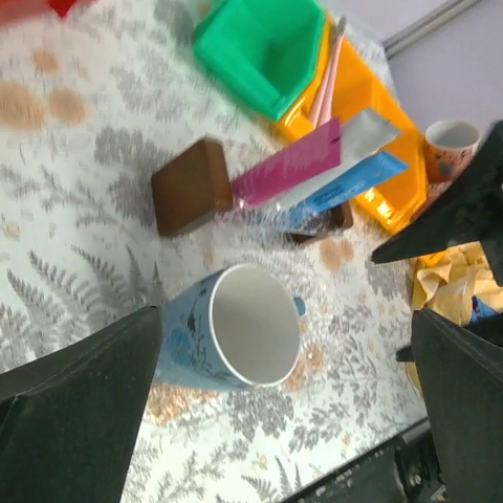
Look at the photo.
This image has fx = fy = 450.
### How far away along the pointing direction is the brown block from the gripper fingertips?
18.9 centimetres

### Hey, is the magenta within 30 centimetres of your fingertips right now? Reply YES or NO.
YES

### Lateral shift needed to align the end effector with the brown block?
left: 8.0 centimetres

